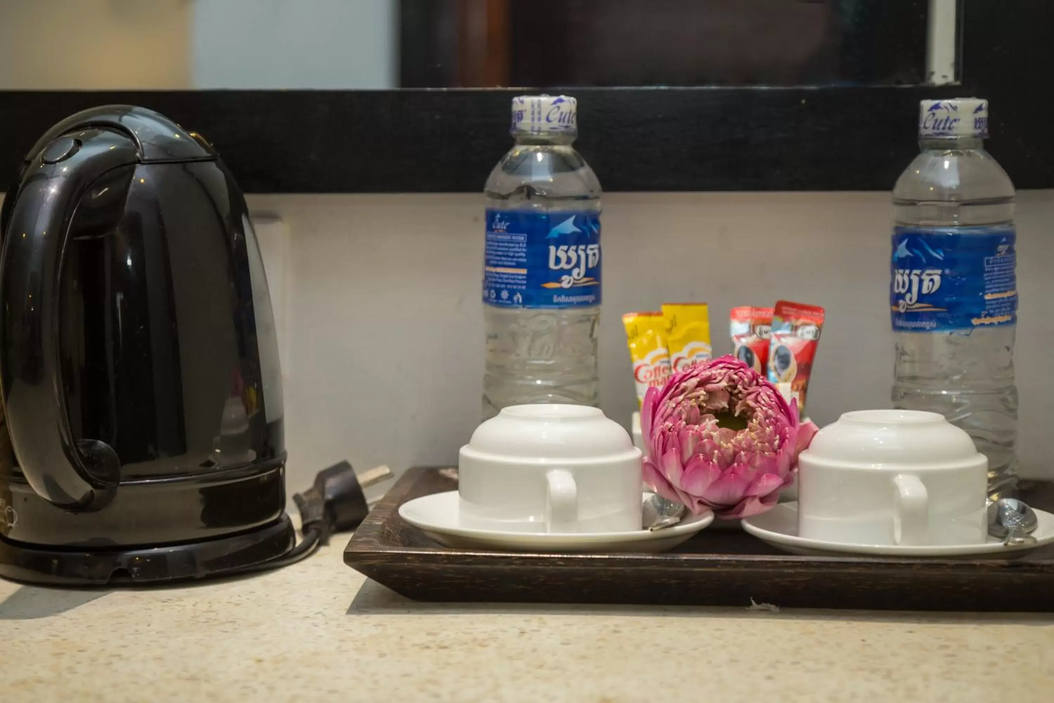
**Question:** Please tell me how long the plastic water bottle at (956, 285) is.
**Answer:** 21.2 centimetres.

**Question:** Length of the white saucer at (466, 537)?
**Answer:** 14.0 centimetres.

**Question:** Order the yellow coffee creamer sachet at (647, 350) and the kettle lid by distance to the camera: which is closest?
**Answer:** The kettle lid.

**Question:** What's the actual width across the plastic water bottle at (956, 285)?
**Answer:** 6.4 centimetres.

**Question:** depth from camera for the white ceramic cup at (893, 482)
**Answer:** 74.0 centimetres.

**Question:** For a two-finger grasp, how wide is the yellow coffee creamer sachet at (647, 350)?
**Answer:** 1.9 centimetres.

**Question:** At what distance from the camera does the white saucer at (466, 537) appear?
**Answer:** 76.0 centimetres.

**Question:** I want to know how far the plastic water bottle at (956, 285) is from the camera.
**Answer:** 83.9 centimetres.

